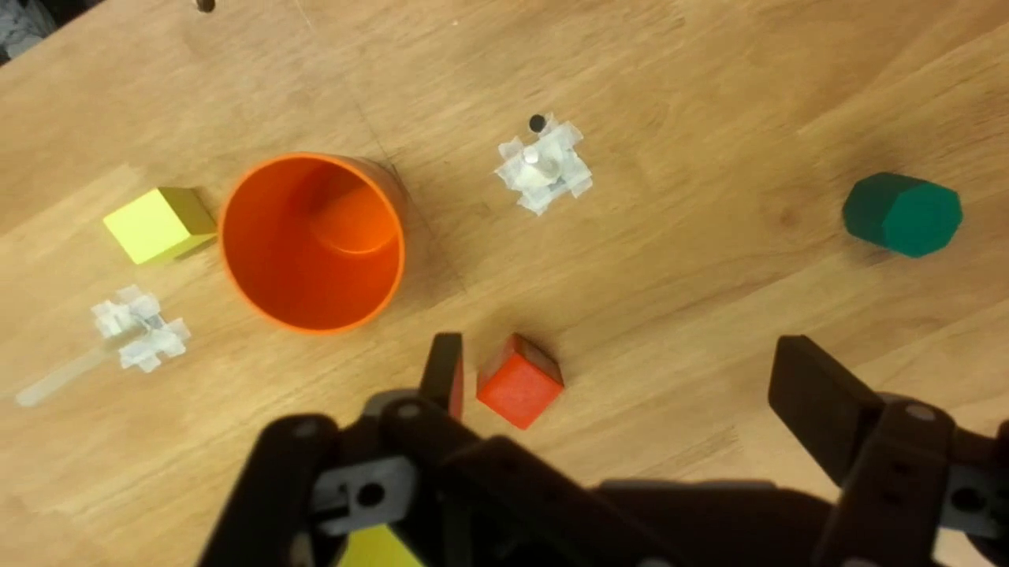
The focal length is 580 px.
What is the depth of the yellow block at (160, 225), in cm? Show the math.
True size ≈ 3.4 cm
Edges: (143, 195), (178, 255)
Size in the image = √((178 - 143)² + (255 - 195)²) = 69 px
Distance = focal length × true size / size in the image = 580 × 3.4 / 69 = 28.6 cm
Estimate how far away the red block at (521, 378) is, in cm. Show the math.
True size ≈ 4.3 cm
Edges: (495, 410), (544, 353)
Size in the image = √((544 - 495)² + (410 - 353)²) = 75 px
Distance = focal length × true size / size in the image = 580 × 4.3 / 75 = 33.3 cm
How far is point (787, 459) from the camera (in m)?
0.375
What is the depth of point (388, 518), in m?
0.116
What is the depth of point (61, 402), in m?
0.353
